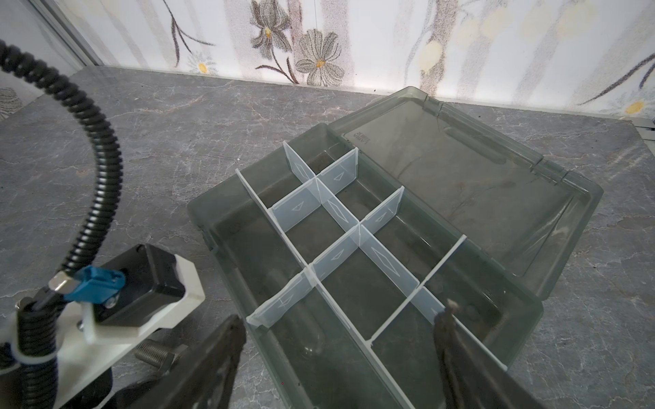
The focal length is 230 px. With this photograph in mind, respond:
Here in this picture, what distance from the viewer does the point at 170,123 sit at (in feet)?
1.408

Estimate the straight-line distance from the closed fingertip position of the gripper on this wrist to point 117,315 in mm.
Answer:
104

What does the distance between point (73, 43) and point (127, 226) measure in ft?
1.747

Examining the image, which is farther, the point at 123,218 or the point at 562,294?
the point at 123,218

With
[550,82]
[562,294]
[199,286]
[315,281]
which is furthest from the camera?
[550,82]

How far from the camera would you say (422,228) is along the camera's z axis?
26.6 cm

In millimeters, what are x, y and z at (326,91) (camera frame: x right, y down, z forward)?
(-11, -201, 461)

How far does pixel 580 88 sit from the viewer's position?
363mm

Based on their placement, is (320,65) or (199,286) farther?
(320,65)

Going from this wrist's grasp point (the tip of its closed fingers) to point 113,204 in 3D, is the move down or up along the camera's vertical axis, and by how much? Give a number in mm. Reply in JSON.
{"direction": "up", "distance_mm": 48}

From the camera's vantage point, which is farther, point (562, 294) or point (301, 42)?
point (301, 42)

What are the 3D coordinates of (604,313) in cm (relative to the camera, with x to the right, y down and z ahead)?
(26.7, 10.5, 22.6)

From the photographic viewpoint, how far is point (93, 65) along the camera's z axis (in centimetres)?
56.9

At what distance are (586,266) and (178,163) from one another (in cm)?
55.1

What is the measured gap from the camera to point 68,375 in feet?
0.387

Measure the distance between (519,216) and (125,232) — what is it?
1.658ft

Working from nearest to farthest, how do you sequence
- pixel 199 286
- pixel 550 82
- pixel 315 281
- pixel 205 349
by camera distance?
pixel 205 349
pixel 199 286
pixel 315 281
pixel 550 82

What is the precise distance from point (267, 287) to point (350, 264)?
9.4 cm

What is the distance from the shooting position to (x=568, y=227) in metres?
0.273

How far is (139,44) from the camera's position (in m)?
0.515

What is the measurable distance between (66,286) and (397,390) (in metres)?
0.191

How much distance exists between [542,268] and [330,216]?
237 mm

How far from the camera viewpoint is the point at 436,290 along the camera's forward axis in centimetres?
24.3

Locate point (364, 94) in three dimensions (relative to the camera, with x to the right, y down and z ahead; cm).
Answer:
(6.3, -18.9, 45.0)

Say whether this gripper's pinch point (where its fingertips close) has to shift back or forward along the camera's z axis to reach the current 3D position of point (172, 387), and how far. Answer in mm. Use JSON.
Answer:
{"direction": "back", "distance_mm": 30}

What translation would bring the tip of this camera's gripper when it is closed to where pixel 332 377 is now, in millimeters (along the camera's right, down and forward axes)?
(0, 99, 112)

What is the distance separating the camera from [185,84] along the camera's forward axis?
50.1 cm
